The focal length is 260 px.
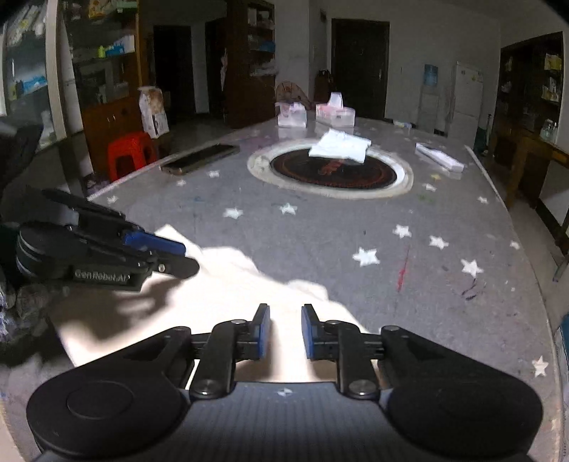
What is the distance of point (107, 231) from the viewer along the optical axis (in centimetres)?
18.4

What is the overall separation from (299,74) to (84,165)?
3.426 metres

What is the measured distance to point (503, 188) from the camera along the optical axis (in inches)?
85.57

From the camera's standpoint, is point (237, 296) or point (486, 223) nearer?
point (237, 296)

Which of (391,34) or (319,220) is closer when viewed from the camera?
(319,220)

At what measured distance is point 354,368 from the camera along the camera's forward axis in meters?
0.062

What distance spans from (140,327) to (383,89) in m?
4.985

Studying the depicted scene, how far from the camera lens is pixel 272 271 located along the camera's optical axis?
9.36 inches

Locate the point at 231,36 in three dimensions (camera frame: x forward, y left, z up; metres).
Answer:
(2.842, 0.761, 2.999)

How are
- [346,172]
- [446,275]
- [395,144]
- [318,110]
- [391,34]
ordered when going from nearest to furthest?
[446,275], [346,172], [395,144], [318,110], [391,34]

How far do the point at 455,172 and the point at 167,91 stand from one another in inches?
194.23

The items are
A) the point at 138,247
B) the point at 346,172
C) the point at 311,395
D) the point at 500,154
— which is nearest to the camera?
the point at 311,395

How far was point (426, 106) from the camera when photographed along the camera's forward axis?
3585 mm

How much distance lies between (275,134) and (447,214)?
0.491 meters

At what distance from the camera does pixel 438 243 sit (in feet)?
0.889

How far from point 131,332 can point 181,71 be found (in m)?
5.294

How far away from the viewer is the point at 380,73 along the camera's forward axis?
12.124ft

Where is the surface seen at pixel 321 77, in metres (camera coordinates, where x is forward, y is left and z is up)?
(3.742, -0.621, 2.823)

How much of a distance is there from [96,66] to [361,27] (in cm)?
419.6

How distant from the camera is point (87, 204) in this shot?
0.178 metres

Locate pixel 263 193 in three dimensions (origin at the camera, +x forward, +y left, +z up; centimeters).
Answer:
(36.3, 3.0, 7.3)

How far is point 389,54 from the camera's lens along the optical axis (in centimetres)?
341.9

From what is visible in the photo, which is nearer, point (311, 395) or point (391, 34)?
point (311, 395)
